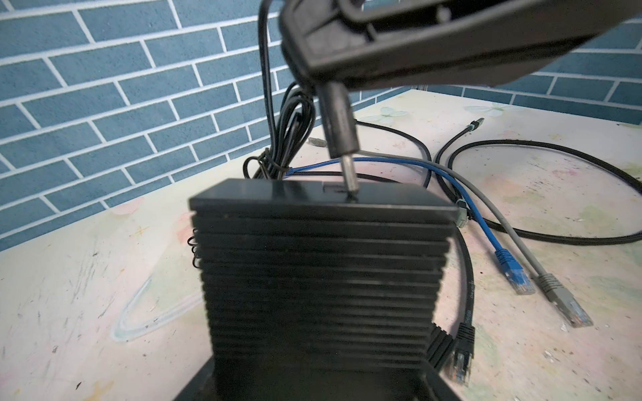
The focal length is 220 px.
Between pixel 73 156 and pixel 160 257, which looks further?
pixel 73 156

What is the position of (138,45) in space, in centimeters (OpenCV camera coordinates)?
(-28.1, -26.4, 36.4)

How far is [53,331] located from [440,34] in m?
0.40

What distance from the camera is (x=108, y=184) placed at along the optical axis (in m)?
0.43

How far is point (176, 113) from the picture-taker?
0.43 meters

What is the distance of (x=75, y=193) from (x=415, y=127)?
68.0 cm

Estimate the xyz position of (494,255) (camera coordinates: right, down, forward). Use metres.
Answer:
(0.197, 0.036, 0.243)

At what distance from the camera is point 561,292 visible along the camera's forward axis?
0.20 m

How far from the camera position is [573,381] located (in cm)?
16.1

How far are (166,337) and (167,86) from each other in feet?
1.31

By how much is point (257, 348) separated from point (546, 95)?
0.78m

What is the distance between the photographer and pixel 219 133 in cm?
49.3

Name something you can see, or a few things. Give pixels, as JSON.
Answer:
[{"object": "plug", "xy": [338, 121]}, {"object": "ribbed black switch", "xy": [319, 277]}]

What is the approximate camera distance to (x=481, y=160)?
372 mm

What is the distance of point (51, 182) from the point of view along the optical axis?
0.39 m

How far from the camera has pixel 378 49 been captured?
1.87 inches

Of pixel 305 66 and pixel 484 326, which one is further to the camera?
pixel 484 326

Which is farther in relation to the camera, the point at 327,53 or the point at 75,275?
the point at 75,275
